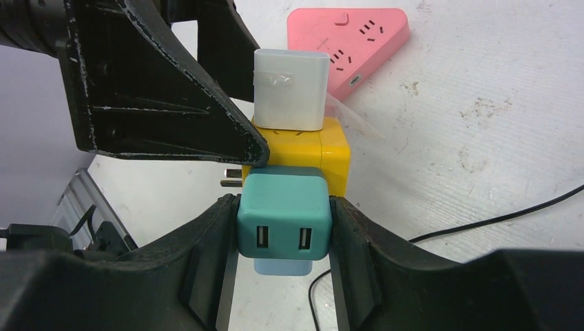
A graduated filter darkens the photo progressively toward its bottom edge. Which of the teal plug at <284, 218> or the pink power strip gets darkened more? The teal plug
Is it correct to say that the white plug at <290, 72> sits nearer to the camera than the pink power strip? Yes
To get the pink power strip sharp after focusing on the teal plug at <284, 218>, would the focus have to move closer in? No
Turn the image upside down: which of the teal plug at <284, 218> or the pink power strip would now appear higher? The teal plug
